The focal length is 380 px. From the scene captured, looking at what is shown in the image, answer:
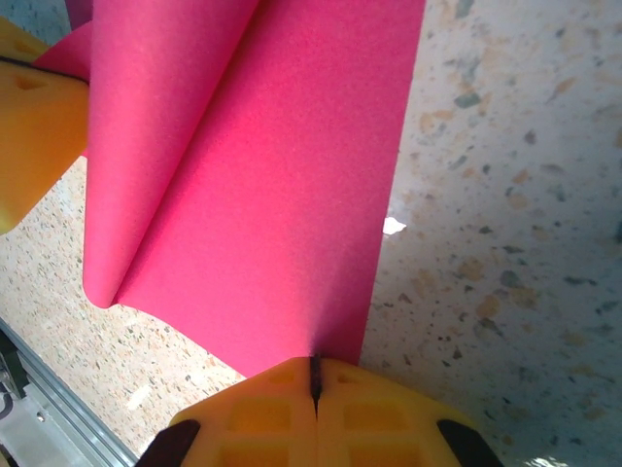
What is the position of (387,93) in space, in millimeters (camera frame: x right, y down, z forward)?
(12, -22, 59)

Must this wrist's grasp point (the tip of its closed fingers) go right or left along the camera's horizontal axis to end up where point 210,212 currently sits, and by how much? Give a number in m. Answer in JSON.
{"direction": "left", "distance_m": 0.026}

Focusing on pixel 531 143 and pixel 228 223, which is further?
pixel 228 223

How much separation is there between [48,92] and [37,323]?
0.219 m

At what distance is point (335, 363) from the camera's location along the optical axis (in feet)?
0.280

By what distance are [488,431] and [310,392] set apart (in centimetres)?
3.5

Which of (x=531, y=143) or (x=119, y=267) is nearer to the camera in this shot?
(x=531, y=143)

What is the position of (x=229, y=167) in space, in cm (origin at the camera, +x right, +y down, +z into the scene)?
(-1.8, -1.5, 8.3)

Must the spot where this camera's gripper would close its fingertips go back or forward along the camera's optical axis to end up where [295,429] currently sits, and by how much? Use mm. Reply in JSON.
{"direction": "back", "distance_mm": 33}

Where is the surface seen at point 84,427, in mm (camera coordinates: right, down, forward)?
(-166, 138, 274)

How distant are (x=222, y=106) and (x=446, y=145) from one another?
0.045 m

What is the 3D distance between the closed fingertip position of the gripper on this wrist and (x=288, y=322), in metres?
0.016

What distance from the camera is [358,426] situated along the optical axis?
6.9 centimetres

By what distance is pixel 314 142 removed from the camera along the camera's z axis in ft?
0.227

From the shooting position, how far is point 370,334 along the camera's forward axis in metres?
0.080

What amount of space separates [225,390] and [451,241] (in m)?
0.050

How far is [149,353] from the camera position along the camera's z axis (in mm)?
154

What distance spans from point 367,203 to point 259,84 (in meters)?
0.030

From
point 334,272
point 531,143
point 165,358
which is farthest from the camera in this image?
point 165,358

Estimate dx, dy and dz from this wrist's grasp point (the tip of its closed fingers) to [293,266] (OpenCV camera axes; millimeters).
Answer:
(-6, -28, -8)

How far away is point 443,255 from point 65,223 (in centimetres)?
15.4

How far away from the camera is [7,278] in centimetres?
24.8

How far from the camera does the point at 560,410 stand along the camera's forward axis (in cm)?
6.2

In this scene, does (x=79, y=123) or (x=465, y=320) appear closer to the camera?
(x=465, y=320)

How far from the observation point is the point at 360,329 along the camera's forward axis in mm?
81

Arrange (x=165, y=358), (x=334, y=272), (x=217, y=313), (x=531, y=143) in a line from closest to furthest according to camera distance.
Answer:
(x=531, y=143), (x=334, y=272), (x=217, y=313), (x=165, y=358)

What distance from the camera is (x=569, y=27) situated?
1.73 inches
